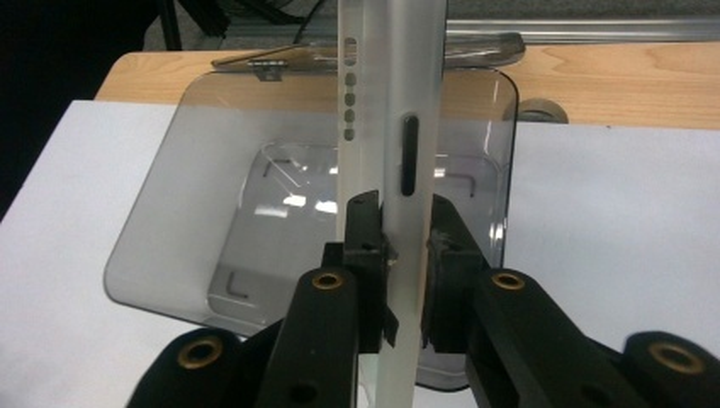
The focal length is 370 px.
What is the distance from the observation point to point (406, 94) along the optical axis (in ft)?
0.231

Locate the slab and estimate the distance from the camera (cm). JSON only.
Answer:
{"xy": [399, 170], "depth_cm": 7.6}

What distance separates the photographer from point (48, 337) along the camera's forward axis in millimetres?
343

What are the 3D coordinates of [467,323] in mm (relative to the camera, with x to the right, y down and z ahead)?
(23, 25, 78)

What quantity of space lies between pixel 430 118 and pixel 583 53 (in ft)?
1.102

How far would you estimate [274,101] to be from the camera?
0.957 feet

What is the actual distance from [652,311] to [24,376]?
0.505 metres

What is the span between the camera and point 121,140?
0.420 metres

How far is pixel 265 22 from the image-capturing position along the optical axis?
1.446m

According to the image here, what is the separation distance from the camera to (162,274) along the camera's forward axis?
266mm

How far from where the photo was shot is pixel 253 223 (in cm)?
32.9

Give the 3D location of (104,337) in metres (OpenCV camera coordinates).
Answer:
(-0.227, 0.120, 0.326)

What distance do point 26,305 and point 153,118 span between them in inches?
8.95

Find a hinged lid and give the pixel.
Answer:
[298,113]

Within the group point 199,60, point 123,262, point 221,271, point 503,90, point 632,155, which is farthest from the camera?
point 199,60

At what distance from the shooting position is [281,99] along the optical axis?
289 mm

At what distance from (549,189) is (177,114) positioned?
275 mm

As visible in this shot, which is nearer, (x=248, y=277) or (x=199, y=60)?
(x=248, y=277)

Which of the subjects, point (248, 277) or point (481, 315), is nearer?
point (481, 315)
